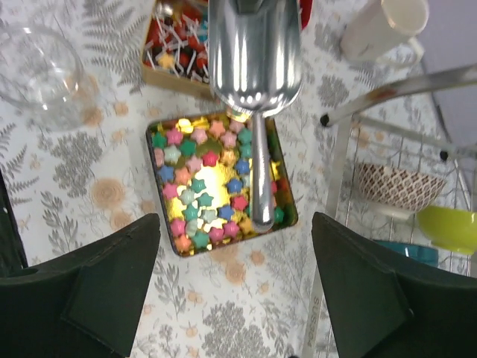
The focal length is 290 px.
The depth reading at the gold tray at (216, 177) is 0.42 m.
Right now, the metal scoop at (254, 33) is 0.11 m from the gripper tips.
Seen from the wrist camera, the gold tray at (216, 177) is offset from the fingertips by 0.03 m to the left.
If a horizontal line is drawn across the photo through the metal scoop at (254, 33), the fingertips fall below it.
